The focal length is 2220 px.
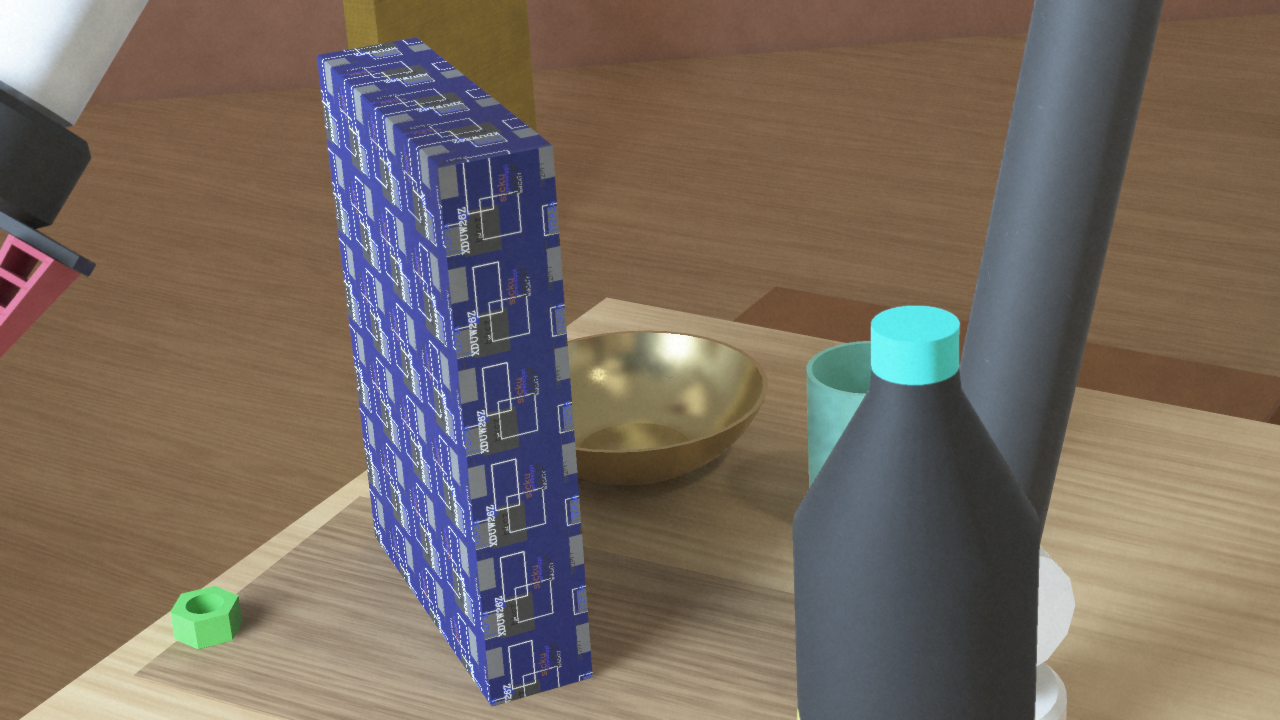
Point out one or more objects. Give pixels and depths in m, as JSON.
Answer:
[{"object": "nut", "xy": [206, 617], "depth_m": 1.173}, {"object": "bowl", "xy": [658, 403], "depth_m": 1.392}]

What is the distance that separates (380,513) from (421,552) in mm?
78

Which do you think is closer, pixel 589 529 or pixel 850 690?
pixel 850 690

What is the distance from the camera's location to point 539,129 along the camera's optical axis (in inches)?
169.61

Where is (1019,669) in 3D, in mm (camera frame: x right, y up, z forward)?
(135, -110, 788)

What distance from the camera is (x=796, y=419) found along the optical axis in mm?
1383

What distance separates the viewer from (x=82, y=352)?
3.48 meters

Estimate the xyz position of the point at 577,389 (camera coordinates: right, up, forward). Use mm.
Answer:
(-39, -18, 1393)

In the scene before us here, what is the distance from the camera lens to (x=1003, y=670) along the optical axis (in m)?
0.78

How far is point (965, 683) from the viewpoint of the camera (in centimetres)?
77.4

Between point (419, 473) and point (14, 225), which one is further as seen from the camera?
point (419, 473)

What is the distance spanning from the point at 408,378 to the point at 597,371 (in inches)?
11.55

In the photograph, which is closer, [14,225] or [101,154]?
[14,225]

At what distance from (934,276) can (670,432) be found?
2.25m

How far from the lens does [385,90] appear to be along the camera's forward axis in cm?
109.0

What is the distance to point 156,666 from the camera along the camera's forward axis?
1.16m

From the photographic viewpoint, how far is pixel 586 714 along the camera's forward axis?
3.617 ft

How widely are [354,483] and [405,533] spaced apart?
0.14 meters
